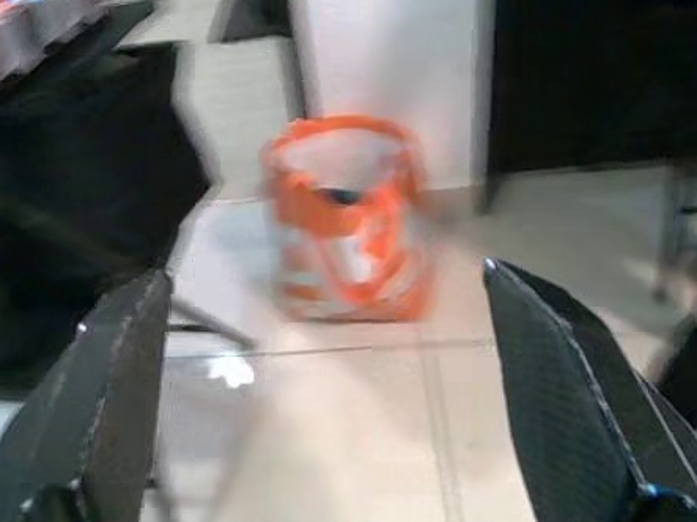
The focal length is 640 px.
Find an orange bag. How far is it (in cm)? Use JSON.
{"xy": [348, 217], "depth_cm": 105.5}
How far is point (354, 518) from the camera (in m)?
0.893
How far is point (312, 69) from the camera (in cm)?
115.0
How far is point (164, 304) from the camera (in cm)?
11.3
